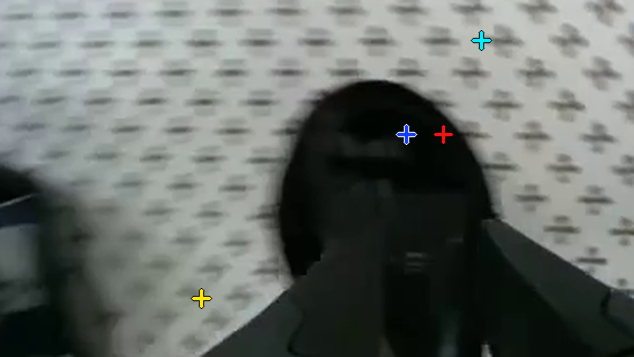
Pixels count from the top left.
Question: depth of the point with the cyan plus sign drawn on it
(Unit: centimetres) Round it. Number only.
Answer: 13

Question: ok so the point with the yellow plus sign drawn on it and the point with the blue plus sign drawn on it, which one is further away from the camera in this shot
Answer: point with the yellow plus sign drawn on it

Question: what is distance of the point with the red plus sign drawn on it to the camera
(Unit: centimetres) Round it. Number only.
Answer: 13

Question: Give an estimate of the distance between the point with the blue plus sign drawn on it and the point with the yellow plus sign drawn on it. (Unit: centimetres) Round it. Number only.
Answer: 8

